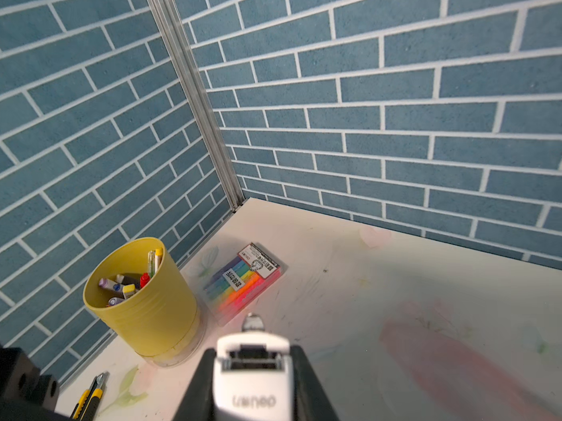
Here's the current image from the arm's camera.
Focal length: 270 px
The yellow pen cup has a depth from the camera of 36.1 cm.
The colourful marker pack has a depth from the camera of 50.8 cm.
In reality, between the colourful marker pack and the yellow pen cup, the bigger object is the yellow pen cup.
